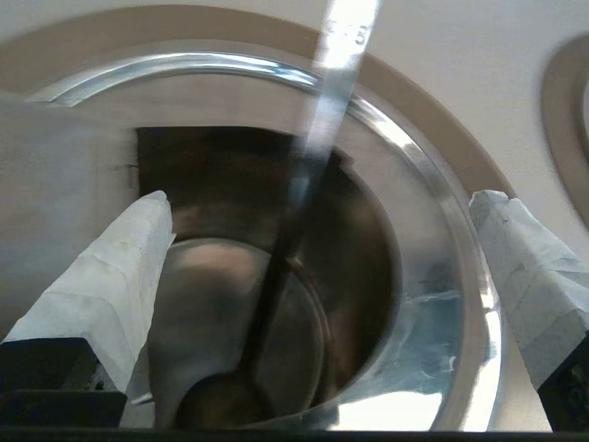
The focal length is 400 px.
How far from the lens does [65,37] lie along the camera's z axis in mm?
211

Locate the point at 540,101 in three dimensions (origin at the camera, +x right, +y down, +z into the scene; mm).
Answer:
(183, -89, 298)

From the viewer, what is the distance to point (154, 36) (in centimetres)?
22.5

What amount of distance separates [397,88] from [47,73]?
0.673 ft

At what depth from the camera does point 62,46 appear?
0.684 feet

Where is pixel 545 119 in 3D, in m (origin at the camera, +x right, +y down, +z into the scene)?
(0.183, -0.074, 0.291)

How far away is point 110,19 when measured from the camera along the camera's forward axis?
0.220 metres

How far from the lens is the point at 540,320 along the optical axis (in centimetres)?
9.3

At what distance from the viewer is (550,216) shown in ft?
0.857

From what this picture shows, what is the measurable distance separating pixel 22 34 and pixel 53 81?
0.133 ft

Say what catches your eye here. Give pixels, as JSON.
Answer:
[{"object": "ladle handle", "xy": [324, 122]}]

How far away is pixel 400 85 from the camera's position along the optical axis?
10.44 inches

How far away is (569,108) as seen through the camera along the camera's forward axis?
11.69 inches
